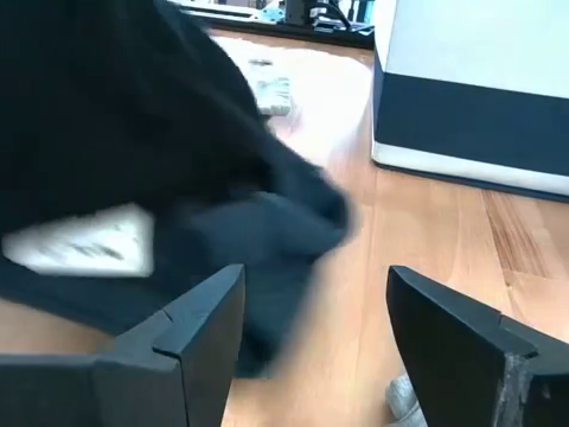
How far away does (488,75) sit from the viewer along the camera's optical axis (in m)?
0.283

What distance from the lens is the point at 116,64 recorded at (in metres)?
0.146

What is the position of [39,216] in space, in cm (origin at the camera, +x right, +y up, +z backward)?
(-10.8, -0.1, -16.5)

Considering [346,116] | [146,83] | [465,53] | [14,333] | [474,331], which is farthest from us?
[346,116]

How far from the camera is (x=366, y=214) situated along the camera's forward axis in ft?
1.016

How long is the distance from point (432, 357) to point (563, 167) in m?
0.317

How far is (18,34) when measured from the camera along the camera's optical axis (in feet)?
0.429

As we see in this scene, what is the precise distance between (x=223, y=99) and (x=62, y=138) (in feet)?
0.227

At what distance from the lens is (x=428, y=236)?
0.295 m

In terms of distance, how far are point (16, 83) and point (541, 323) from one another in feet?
0.991

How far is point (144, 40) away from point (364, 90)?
0.394 meters

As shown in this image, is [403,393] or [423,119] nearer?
[403,393]

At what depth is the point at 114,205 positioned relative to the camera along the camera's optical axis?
0.570 ft

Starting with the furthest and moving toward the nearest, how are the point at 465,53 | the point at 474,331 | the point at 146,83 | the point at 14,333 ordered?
the point at 465,53
the point at 14,333
the point at 146,83
the point at 474,331

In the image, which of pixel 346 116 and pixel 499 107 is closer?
pixel 499 107

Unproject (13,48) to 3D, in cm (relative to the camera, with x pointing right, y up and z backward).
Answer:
(-9.6, 5.9, -13.2)

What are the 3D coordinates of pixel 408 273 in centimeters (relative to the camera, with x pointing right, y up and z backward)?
(3.1, -1.5, -9.7)

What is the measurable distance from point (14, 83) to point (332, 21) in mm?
620

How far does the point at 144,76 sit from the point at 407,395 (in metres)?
0.182

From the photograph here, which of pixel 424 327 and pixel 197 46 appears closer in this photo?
pixel 424 327

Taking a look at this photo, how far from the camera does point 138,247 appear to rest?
0.176 m

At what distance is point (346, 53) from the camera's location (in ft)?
1.978

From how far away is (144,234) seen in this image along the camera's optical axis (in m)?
0.178
